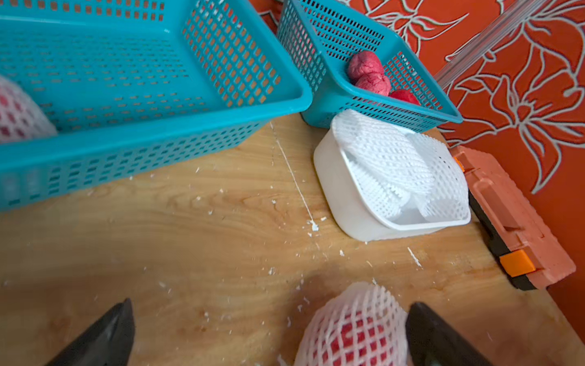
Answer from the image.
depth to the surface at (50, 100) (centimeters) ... 22.8
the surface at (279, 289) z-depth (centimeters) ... 27.1
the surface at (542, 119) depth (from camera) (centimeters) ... 67.2
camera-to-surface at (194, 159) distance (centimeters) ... 28.8
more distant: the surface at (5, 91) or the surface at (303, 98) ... surface at (303, 98)
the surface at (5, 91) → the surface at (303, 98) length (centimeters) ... 21.9
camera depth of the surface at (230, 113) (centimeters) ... 19.8
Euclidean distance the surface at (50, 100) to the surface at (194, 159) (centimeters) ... 13.7
